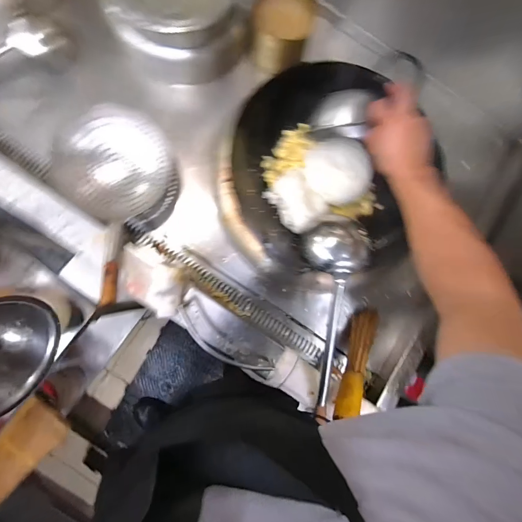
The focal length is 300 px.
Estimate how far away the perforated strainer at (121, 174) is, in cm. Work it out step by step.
Edges: (47, 171), (178, 171)
Real size ≈ 32.1 cm
Size in pixels = 178 - 47 = 131 px
Depth = focal length * real size / size in pixels = 300 * 32.1 / 131 = 73.5 cm
